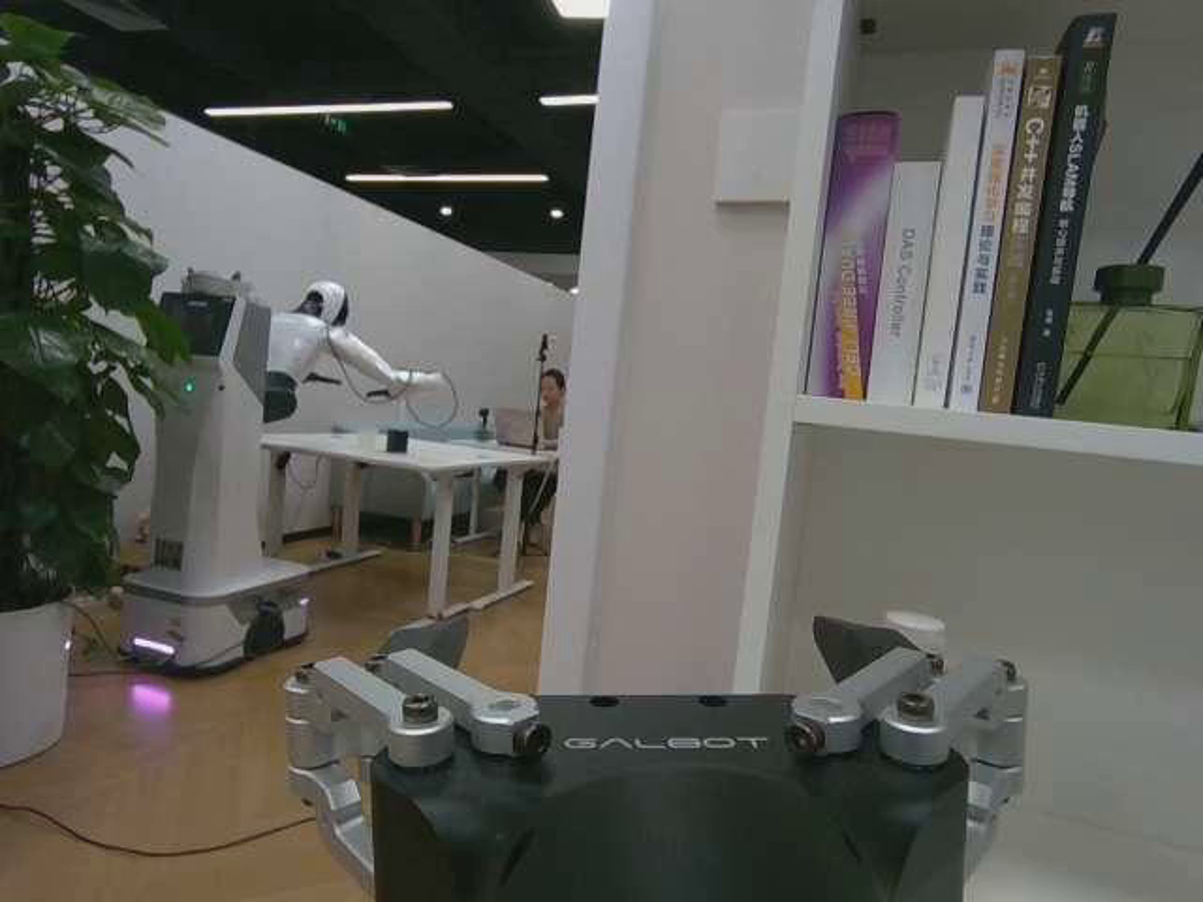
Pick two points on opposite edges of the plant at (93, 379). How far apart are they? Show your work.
True size ≈ 130.2 cm
Endpoints: (93, 79), (93, 590)
Apparent size = 590 − 79 = 511 px
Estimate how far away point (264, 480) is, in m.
3.804
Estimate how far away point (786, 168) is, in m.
0.715
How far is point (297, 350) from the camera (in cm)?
281.5
